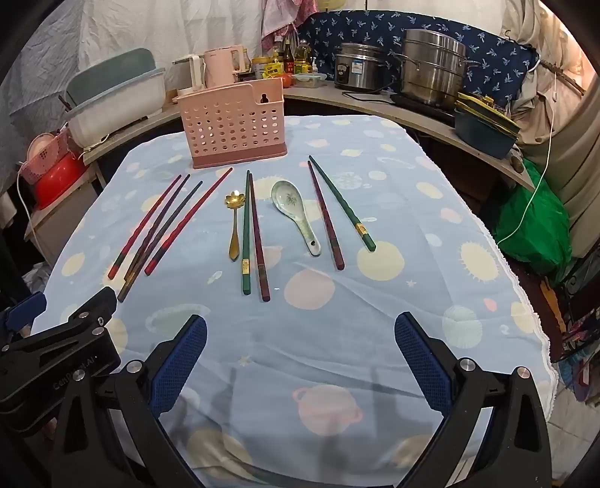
How much distance lies between the point at (251,225) and the point at (162,195), point to point? (Unit: millimeters)
198 mm.
Tell me which of the point at (303,286) and the point at (162,195) is more distant from the lens.
The point at (162,195).
What's the length of the vector from the point at (303,286) to the point at (338,320)? (Unit: millimeters)
48 mm.
How far apart are the point at (160,278) and the point at (175,332) in real space, point to point? (Unit: millimeters)
76 mm.
Is the point at (175,332) in excess of 80 mm from the lens? Write 1 for yes and 0 for no.
1
From where the camera stands, is the point at (251,225) or the point at (160,278) closer?
The point at (160,278).
